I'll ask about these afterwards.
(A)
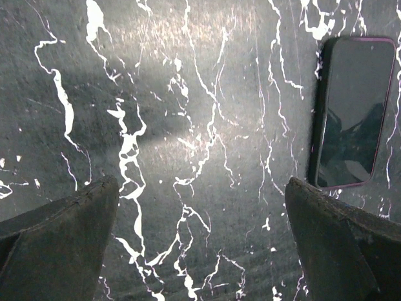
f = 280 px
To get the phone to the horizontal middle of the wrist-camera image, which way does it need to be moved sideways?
left
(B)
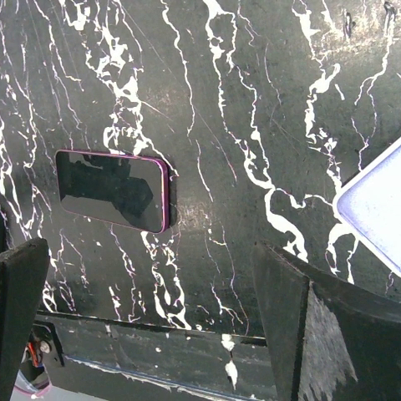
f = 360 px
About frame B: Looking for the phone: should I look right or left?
left
